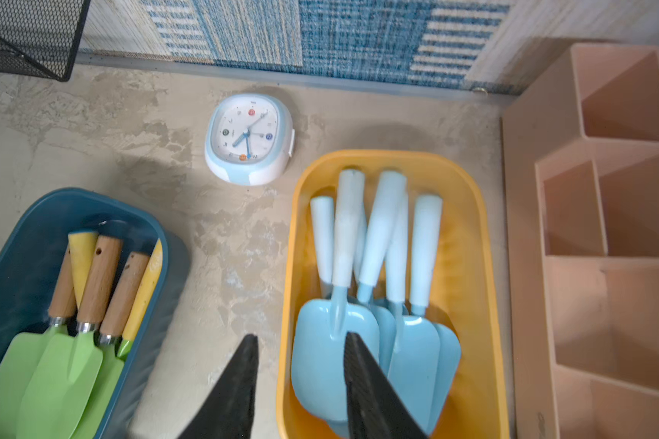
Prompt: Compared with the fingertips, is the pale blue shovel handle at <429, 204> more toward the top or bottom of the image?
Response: top

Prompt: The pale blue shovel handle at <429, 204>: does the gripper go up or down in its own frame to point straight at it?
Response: down

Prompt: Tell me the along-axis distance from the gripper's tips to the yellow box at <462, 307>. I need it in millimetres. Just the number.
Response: 110

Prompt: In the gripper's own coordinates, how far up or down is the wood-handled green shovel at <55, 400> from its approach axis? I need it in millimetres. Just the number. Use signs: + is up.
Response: -171

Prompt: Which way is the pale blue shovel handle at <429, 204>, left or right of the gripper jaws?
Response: right

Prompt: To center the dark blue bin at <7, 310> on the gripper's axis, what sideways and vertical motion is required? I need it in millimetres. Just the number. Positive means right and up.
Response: [-297, -112]

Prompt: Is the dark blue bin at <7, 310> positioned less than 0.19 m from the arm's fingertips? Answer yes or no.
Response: no

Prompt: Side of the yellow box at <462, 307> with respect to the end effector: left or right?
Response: right

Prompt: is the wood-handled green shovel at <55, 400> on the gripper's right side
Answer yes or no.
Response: no

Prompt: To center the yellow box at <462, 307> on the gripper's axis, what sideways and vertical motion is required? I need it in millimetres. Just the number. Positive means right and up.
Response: [146, -90]

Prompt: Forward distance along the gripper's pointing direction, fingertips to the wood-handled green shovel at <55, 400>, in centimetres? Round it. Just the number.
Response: 8

